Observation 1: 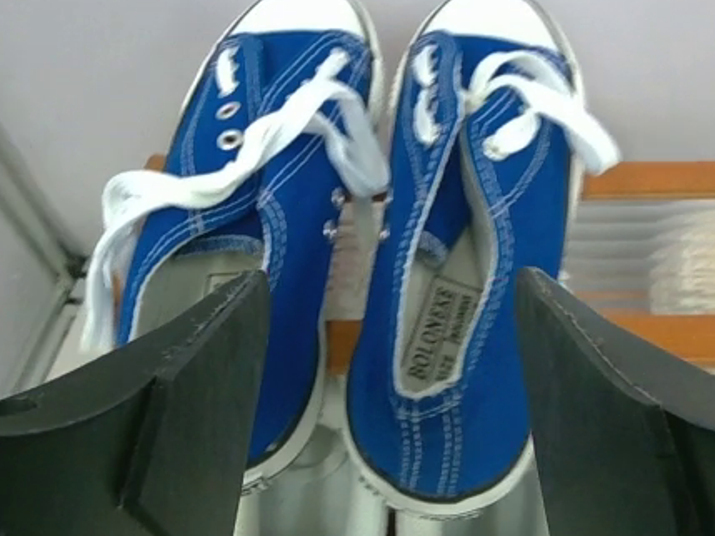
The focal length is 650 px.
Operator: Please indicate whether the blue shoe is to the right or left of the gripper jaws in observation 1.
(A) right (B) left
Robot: A
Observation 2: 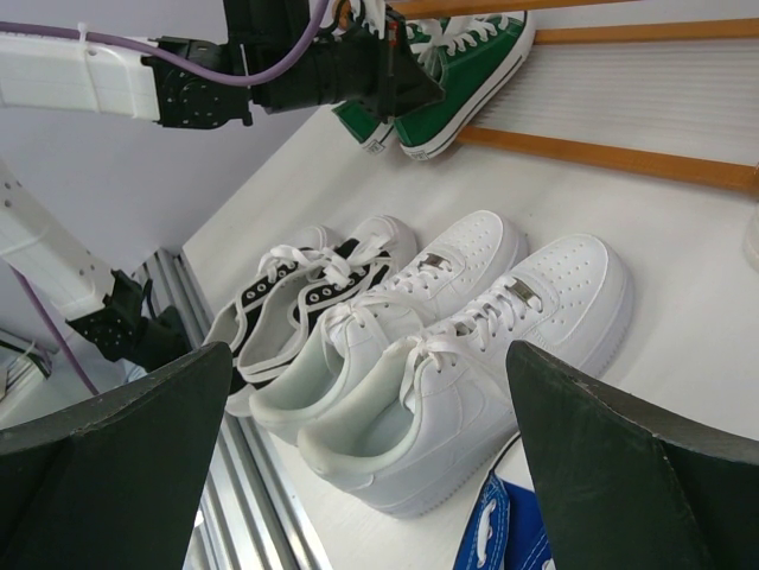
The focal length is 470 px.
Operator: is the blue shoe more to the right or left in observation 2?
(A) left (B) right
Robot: B
